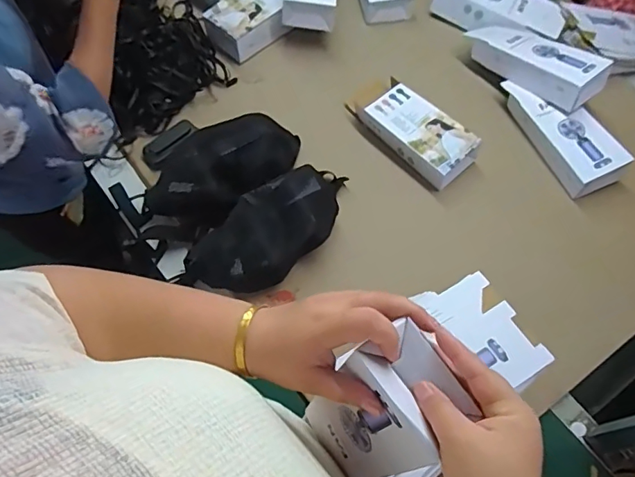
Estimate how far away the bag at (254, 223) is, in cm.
76.8
